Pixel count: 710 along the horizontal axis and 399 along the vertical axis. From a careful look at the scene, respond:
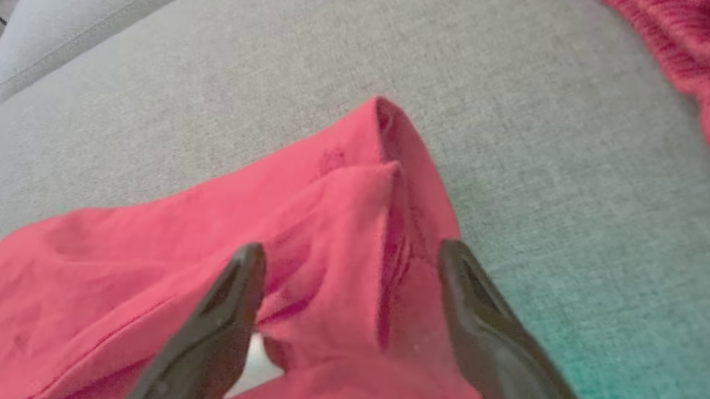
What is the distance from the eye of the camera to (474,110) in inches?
6.00

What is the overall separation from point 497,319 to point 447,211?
0.054 m

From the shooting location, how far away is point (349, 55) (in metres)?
0.192

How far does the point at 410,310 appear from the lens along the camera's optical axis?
117mm

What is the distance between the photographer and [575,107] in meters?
0.140

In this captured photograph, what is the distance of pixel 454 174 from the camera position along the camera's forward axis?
5.59 inches

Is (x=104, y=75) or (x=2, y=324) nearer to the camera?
(x=2, y=324)

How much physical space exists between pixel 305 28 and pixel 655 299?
0.183 m

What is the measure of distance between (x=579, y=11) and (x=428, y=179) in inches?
3.52

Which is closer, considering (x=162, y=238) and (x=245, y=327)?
(x=245, y=327)

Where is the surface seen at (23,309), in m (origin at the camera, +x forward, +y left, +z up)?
(0.159, 0.125, -0.041)

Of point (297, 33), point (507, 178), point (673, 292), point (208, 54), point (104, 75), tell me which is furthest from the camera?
point (104, 75)

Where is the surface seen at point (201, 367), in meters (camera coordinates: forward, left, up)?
(0.072, 0.026, -0.028)

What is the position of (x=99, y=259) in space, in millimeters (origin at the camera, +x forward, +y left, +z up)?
(161, 96, -22)

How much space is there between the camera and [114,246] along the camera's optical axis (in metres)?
0.164

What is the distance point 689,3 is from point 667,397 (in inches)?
4.18

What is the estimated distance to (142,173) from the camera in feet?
0.661

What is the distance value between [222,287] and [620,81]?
0.133m

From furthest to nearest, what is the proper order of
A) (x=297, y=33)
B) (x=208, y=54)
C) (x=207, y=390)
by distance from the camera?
(x=208, y=54) → (x=297, y=33) → (x=207, y=390)

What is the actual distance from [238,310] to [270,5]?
0.206m

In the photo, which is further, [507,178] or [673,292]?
[507,178]

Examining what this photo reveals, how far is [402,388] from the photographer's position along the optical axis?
10.7 cm

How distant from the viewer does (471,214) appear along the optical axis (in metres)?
0.133
